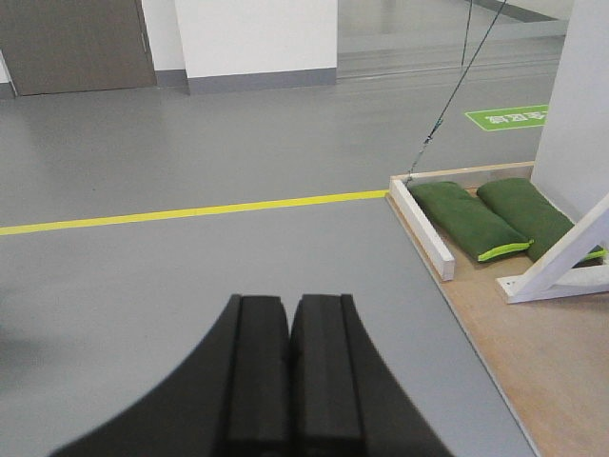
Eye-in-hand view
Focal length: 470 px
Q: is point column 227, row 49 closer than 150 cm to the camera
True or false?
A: False
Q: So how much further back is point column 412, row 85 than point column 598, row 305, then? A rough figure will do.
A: Close to 167 cm.
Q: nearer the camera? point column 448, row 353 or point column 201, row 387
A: Point column 201, row 387, it seems.
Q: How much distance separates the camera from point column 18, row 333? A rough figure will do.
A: It's roughly 133 cm from the lens.
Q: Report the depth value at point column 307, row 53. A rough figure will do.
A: About 296 cm.
